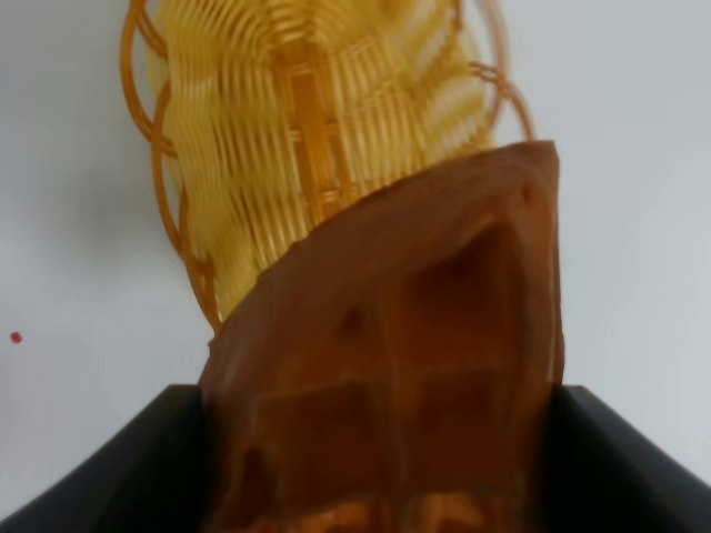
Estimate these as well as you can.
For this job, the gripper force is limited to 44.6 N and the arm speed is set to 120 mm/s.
Tell me by how much the spot at (x=104, y=17) is farther from the camera than the waffle at pixel (x=412, y=354). In centimetres, please. Return JSON. Answer: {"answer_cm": 11.6}
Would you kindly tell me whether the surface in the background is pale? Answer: Yes, it is pale.
For this image, is the camera closer to the spot at (x=369, y=422) or not, when compared with the spot at (x=127, y=300)? Return JSON. Answer: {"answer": true}
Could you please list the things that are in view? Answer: A brown waffle-like item, a yellow woven basket, dark gripper fingers, a pale surface and a small red speck are in view.
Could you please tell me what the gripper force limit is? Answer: 44.6 N
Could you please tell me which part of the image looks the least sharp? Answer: The parts closest to the camera at the bottom look blurry and out of focus.
